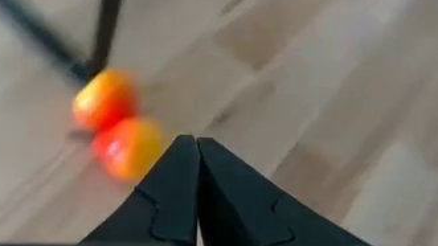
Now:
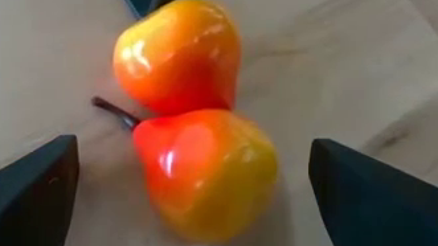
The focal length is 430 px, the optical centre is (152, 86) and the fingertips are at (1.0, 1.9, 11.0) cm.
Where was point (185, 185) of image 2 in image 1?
[122, 156]
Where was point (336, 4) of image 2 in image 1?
[181, 54]
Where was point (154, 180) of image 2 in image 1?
[108, 160]
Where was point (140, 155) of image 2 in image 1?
[99, 152]
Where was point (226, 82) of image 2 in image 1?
[131, 106]
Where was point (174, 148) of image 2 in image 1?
[113, 141]
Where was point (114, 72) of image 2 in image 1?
[75, 116]
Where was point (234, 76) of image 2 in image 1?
[135, 104]
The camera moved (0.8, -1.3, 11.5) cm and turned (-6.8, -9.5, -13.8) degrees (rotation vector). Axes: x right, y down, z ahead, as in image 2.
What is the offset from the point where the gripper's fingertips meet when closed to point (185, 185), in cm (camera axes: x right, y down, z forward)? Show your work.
Match in image 1: (122, 156)
Lens distortion: small
With the camera's turn undone = (122, 156) rotated by (6.8, 9.5, 13.8) degrees = (183, 104)
Disparity in y = 104 − 185 = -81 px
Pixels from centre = 104 − 86 = 18 px
Depth = (focal length × move down − pixels from centre × move ahead) ÷ disparity = (430 × (-1.3) − 18 × 11.5) ÷ (-81) = (-559 − 207) ÷ (-81) = -766 ÷ (-81) = 9.5 cm
Right of the camera = (x − centre x) × depth ÷ focal length = (185 − 152) × 9.5 ÷ 430 = 0.7 cm
Down from the camera = (y − centre y) × depth ÷ focal length = (185 − 86) × 9.5 ÷ 430 = 2.2 cm
Offset = (right, down, depth) − fingertips = (0.7, 2.2, 9.5) − (1.0, 1.9, 11.0) = (-0.3, 0.3, -1.5) cm
Would the fingertips close on that exact spot? yes
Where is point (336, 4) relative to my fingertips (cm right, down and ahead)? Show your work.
Match in image 1: (181, 54)
Lens distortion: small
With the camera's turn undone = (181, 54) rotated by (6.8, 9.5, 13.8) degrees = (268, 18)
Disparity in x = 268 − 336 = -68 px
Pixels from centre = 268 − 152 = 116 px
Depth = (focal length × move right − pixels from centre × move ahead) ÷ disparity = (430 × 0.8 − 116 × 11.5) ÷ (-68) = (344 − 1334) ÷ (-68) = -990 ÷ (-68) = 14.6 cm
Right of the camera = (x − centre x) × depth ÷ focal length = (336 − 152) × 14.6 ÷ 430 = 6.2 cm
Down from the camera = (y − centre y) × depth ÷ focal length = (4 − 86) × 14.6 ÷ 430 = -2.8 cm
Offset = (right, down, depth) − fingertips = (6.2, -2.8, 14.6) − (1.0, 1.9, 11.0) = (5.2, -4.7, 3.6) cm
Would the fingertips close on that exact spot? no
